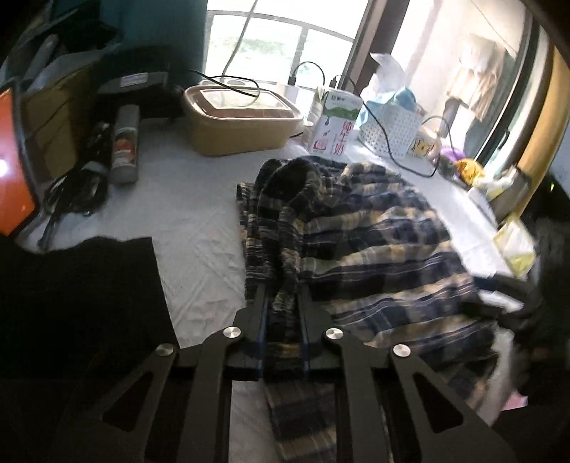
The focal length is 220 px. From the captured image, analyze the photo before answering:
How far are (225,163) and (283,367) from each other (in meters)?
0.229

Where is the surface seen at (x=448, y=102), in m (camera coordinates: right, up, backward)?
(1.486, 1.200, -1.260)

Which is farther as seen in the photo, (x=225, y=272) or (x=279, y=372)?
(x=225, y=272)

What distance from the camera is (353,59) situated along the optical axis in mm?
364

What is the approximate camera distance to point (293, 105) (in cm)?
29.6

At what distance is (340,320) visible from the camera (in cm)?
13.4

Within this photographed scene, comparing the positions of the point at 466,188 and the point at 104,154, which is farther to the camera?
the point at 466,188

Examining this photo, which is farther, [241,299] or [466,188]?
[466,188]

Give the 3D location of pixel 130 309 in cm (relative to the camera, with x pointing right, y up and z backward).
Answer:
(-10.1, -4.9, -11.4)

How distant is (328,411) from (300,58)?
2100mm

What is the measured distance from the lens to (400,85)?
33.5 centimetres

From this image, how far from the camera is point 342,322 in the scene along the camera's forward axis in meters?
0.133

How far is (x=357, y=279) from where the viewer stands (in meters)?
0.147

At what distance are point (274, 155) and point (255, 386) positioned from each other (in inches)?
10.76

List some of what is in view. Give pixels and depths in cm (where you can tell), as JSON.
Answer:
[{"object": "plaid pants", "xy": [359, 228], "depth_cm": 16.8}, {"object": "white bed sheet", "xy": [192, 220], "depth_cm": 18.7}, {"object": "milk carton", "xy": [335, 125], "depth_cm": 29.3}, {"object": "white basket", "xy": [392, 128], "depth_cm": 34.0}, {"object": "tan lidded box", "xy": [242, 121], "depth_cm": 22.4}, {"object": "folded black garment", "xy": [78, 296]}]

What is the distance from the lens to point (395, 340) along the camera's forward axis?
0.411 ft

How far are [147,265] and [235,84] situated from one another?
30.0 cm

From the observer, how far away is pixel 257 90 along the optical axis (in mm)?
286
